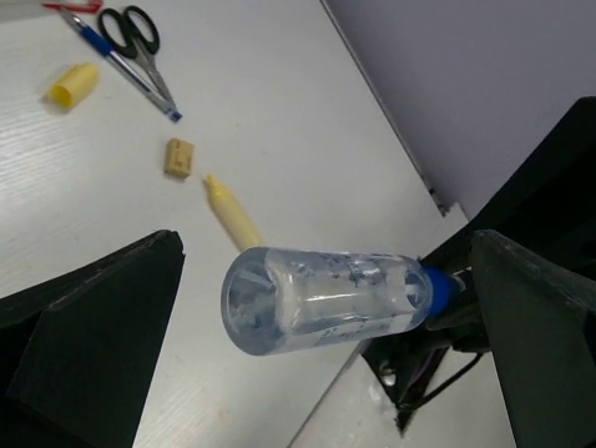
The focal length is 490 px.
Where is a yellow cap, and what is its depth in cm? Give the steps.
Location: (70, 90)
Opposite edges: (57, 102), (94, 65)
Size in pixels = sqrt((94 - 57)**2 + (102 - 65)**2) = 52 px
Real size ~ 4.4 cm
Distance = focal length * real size / size in pixels = 490 * 4.4 / 52 = 41.5 cm
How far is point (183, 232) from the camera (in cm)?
43.9
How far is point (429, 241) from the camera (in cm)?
75.4
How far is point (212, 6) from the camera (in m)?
0.57
